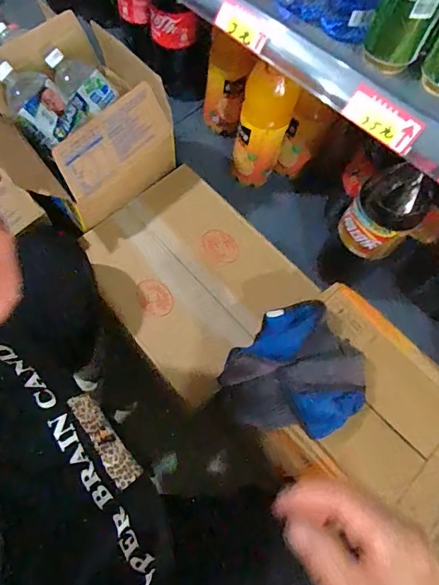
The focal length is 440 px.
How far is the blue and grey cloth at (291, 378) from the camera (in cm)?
60.2
